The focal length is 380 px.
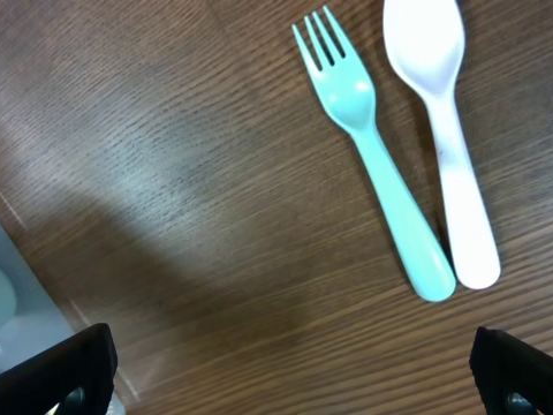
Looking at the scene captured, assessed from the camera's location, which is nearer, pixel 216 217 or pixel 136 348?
pixel 216 217

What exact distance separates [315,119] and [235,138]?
0.044 meters

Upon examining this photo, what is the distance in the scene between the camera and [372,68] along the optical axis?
17.5 centimetres

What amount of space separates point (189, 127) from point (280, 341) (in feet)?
0.466

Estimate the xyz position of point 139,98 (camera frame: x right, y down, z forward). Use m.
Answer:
(-0.074, -0.059, 0.208)

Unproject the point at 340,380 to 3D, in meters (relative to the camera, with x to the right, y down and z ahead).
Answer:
(0.042, 0.112, 0.239)

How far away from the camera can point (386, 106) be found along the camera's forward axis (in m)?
0.179

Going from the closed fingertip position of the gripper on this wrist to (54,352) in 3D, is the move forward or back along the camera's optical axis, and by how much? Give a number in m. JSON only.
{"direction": "back", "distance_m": 0.018}

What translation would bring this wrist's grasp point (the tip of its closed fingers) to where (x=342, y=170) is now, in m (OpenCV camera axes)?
(0.028, -0.054, 0.100)

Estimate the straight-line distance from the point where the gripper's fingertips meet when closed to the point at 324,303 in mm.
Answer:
132

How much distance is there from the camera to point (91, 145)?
8.84 inches

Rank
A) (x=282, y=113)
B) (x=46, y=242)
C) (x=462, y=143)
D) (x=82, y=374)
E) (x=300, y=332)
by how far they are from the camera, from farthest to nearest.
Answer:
1. (x=46, y=242)
2. (x=300, y=332)
3. (x=282, y=113)
4. (x=462, y=143)
5. (x=82, y=374)

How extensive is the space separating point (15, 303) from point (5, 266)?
28 millimetres

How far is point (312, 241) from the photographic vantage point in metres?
0.212

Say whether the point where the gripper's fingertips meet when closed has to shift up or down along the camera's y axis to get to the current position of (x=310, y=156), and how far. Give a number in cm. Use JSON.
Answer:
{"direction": "up", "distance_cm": 6.1}

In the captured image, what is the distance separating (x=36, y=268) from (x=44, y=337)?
2.29 inches

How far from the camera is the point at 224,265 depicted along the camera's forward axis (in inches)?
9.06

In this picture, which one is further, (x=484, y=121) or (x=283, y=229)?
(x=283, y=229)

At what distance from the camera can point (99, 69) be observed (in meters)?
0.208

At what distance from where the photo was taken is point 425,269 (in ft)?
0.634

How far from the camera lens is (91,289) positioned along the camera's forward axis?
26.1 cm

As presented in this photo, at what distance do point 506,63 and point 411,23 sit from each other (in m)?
0.048

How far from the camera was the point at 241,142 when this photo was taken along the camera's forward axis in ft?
0.665

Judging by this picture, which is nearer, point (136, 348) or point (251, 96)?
point (251, 96)

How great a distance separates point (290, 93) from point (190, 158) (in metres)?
0.067

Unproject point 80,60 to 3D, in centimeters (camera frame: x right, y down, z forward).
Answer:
(-10.6, -8.0, 20.9)

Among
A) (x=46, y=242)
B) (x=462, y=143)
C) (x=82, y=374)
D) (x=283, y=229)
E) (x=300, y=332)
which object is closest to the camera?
(x=82, y=374)
